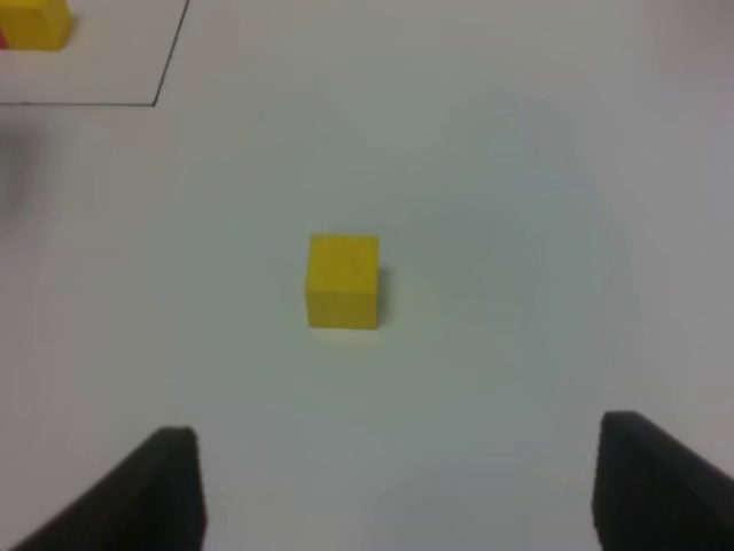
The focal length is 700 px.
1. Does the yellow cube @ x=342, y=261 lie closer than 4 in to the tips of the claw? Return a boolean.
false
